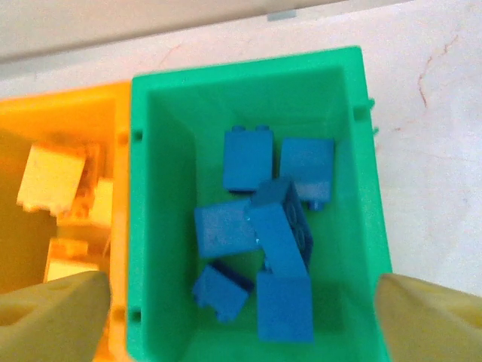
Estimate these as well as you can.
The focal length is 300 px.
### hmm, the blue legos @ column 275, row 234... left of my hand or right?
Right.

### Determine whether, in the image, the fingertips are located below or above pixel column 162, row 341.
Above.

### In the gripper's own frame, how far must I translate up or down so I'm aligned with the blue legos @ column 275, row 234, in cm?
2.2 centimeters down.

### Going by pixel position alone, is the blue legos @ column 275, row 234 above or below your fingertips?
Above.

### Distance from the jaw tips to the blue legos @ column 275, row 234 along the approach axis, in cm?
5.6 centimeters.

